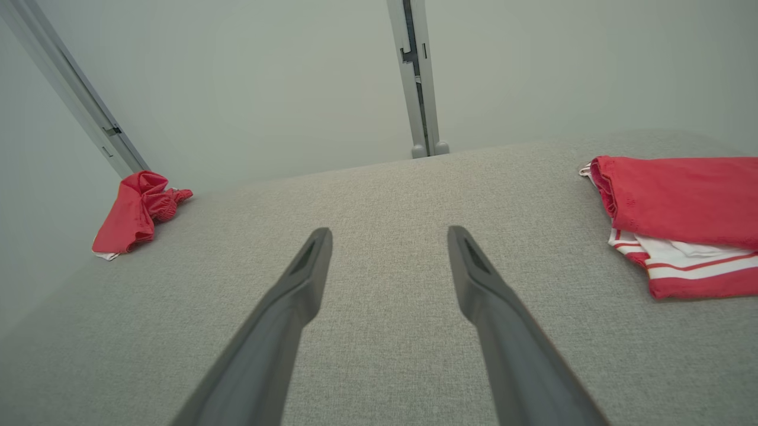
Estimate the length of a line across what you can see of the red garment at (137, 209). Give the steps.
Actual size ≈ 17.2 cm
Edges: (99, 252), (165, 178)
Apparent size = sqrt((165 - 99)^2 + (252 - 178)^2) = 99 px
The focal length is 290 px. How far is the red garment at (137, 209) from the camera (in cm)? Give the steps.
Distance from the camera = focal length * actual size / apparent size = 290 * 17.2 / 99 = 50.4 cm
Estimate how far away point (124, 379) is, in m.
0.285
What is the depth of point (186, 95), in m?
0.882
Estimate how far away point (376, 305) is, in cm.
27.6
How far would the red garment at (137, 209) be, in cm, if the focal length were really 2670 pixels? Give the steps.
Distance from the camera = focal length * actual size / apparent size = 2670 * 17.2 / 99 = 463.9 cm
